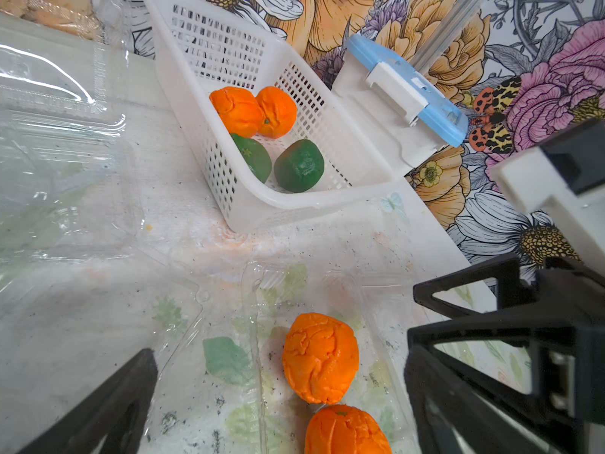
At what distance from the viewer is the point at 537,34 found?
56.0cm

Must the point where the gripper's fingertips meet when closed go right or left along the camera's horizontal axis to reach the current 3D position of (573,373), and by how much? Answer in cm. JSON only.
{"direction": "right", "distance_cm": 13.2}

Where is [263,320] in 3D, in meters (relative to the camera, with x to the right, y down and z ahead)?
(-0.038, 0.083, 0.243)

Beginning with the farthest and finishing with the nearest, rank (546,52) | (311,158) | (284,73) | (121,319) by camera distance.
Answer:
(546,52), (284,73), (311,158), (121,319)

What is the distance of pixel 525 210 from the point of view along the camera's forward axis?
15.1cm

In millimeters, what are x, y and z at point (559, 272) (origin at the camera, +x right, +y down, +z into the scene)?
(159, 27, 172)

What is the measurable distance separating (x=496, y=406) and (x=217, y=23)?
485mm

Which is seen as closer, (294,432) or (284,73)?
(294,432)

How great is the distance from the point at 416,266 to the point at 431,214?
0.253 meters

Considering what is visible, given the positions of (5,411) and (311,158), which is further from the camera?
(311,158)

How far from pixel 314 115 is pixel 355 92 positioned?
0.078 m

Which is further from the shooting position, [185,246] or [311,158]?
[311,158]

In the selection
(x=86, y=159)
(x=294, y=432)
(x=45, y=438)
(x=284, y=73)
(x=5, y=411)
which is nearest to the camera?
(x=45, y=438)

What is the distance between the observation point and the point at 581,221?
141 millimetres

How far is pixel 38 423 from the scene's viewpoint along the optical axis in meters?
0.134

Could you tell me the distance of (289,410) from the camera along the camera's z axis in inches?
8.43

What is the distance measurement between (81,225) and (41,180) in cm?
5.2

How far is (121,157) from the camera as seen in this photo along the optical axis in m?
0.251

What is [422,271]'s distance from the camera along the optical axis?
46.4 centimetres

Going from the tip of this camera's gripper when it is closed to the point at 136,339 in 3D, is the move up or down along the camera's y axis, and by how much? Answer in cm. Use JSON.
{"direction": "down", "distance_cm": 2.9}

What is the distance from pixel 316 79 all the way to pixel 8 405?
0.497 metres

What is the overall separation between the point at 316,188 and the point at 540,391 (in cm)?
32.0

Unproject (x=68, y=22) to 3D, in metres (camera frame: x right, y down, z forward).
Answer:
(-0.327, -0.267, 0.323)

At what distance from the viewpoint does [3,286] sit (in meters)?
0.153

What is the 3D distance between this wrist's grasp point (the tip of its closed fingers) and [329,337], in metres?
0.131

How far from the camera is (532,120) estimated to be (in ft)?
1.893

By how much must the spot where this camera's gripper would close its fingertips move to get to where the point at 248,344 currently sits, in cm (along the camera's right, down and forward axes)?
(-4.1, 4.9, 12.7)
